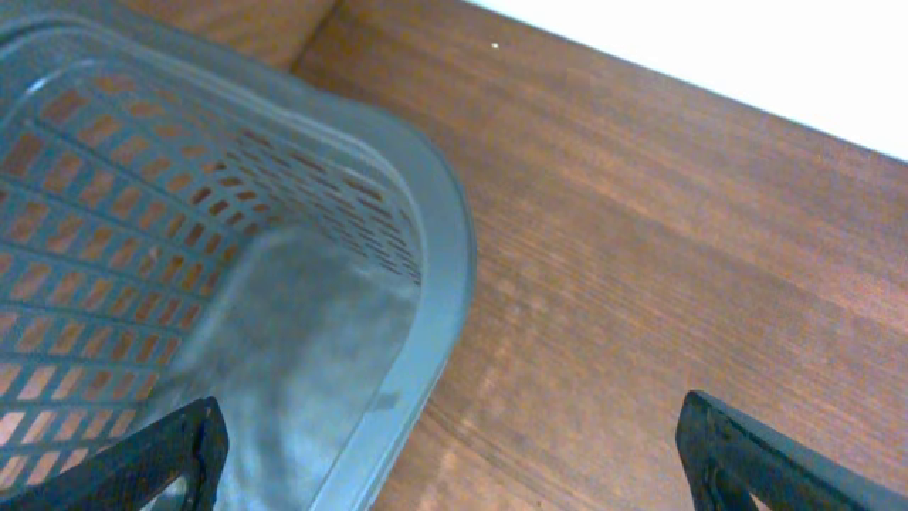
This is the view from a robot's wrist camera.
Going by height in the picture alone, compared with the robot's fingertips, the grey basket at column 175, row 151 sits higher.
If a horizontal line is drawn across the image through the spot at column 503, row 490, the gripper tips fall above it.
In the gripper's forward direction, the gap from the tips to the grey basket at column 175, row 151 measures 25.5 cm.
